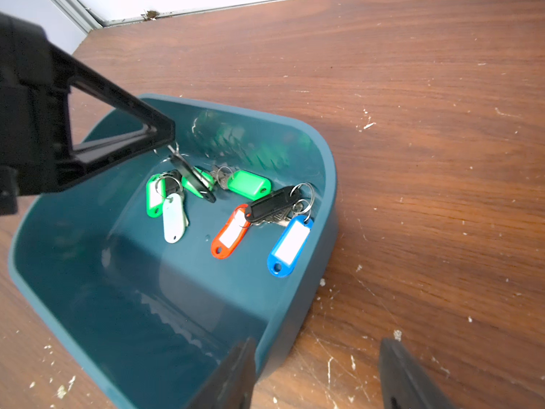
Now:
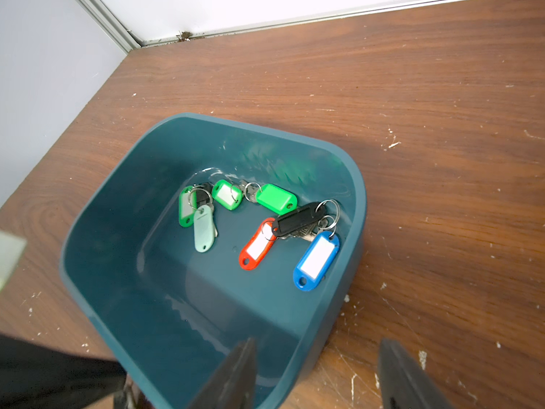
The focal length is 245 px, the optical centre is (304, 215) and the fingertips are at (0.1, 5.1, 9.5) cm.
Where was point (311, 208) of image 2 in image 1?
[286, 192]
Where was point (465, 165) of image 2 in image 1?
[439, 144]
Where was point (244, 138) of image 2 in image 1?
[213, 121]
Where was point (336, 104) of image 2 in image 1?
[310, 85]
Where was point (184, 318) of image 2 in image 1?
[154, 312]
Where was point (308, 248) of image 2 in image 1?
[282, 233]
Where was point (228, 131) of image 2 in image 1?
[196, 114]
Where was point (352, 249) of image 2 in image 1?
[322, 230]
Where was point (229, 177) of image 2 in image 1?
[199, 163]
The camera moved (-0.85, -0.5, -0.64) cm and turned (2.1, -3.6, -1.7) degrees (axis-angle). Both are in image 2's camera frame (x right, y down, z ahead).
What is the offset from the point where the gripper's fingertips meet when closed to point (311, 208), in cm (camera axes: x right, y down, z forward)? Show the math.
Same point in image 1: (286, 192)
Lens distortion: small
With the camera's turn undone = (286, 192) rotated by (-2.1, 3.6, 1.7) degrees = (302, 201)
Disparity in x = 302 - 311 = -9 px, too small to triangulate
Estimated depth: about 21.1 cm
Right of the camera = (x - centre x) * depth / focal length = (311 - 304) * 21.1 / 245 = 0.6 cm
Down from the camera = (y - centre y) * depth / focal length = (208 - 215) * 21.1 / 245 = -0.6 cm
From the fingertips = (right, down, depth) - fingertips = (0.6, -0.6, 21.1) - (0.1, 5.1, 9.5) = (0.5, -5.7, 11.6) cm
Between the fingers? no
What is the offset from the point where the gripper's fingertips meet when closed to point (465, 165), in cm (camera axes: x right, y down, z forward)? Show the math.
Same point in image 1: (439, 144)
Lens distortion: small, but non-square pixels can throw off triangulation
Estimated depth: about 19.6 cm
Right of the camera: about 12.8 cm
Down from the camera: about -3.8 cm
From the fingertips = (right, down, depth) - fingertips = (12.8, -3.8, 19.6) - (0.1, 5.1, 9.5) = (12.7, -8.9, 10.1) cm
Between the fingers? no
